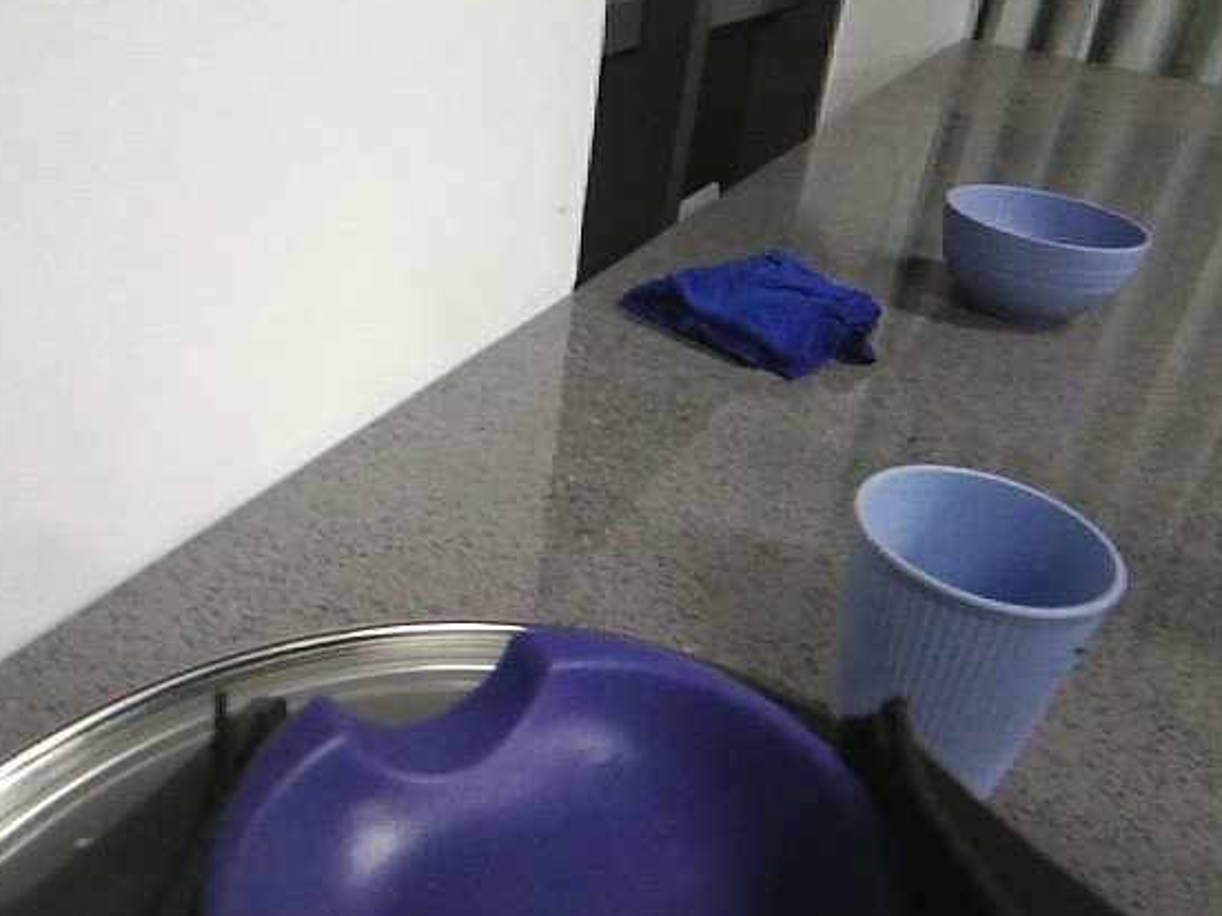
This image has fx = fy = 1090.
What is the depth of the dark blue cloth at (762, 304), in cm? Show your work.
Physical size ≈ 13.9 cm
Endpoints: (680, 270), (872, 351)
Apparent size = √((872 - 680)² + (351 - 270)²) = 208 px
Distance = focal length × physical size / apparent size = 1090 × 13.9 / 208 = 72.8 cm
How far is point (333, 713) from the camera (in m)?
0.101
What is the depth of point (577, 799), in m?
0.102
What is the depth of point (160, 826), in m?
0.089
